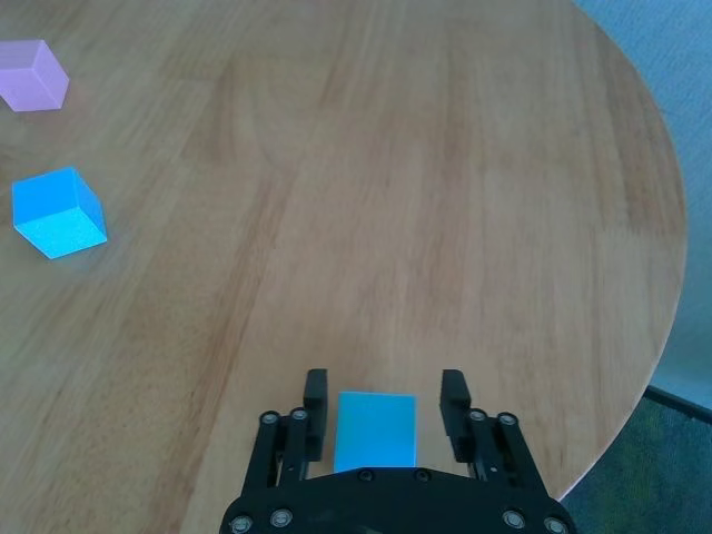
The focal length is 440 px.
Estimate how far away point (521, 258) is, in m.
0.239
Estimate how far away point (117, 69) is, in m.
0.315
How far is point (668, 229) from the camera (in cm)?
25.0
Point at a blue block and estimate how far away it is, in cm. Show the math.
Pixel: (375, 429)
Edge pixels: (336, 432), (416, 432)
Size in pixels = 416 - 336 = 80 px
Physical size ≈ 3.0 cm
Depth = focal length × physical size / size in pixels = 440 × 3.0 / 80 = 16.5 cm
